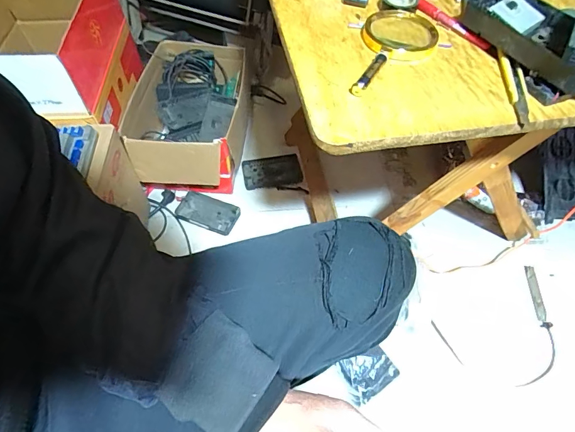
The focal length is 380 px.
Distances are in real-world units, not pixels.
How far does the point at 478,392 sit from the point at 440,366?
0.08 meters

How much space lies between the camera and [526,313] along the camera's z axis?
83.1 centimetres

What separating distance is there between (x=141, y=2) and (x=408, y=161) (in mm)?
979

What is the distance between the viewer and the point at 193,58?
1042 millimetres

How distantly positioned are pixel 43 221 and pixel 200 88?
837 millimetres

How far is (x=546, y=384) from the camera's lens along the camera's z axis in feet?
2.50

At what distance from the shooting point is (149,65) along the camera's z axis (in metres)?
1.03

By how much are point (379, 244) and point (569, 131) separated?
80.5 cm

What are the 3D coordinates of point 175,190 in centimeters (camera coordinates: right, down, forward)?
(-29.3, -6.7, 99.4)

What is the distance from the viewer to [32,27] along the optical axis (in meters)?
0.94

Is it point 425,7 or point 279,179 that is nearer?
point 425,7

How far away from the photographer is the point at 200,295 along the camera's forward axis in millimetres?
341

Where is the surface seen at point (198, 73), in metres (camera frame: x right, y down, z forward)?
(-0.248, -0.400, 1.057)

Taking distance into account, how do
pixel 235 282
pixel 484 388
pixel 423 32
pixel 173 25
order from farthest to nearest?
pixel 173 25 → pixel 484 388 → pixel 423 32 → pixel 235 282

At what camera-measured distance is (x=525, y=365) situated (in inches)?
30.80

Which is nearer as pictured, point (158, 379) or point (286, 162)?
point (158, 379)

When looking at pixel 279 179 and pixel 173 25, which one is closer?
pixel 279 179

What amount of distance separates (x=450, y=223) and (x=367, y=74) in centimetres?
68.0

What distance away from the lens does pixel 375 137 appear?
0.38 metres

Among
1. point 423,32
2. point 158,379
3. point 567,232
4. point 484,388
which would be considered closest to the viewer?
point 158,379

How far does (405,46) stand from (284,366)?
0.38 metres

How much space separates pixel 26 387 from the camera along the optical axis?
0.29 m

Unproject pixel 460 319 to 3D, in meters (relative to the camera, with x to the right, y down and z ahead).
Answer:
(0.373, 0.220, 0.832)
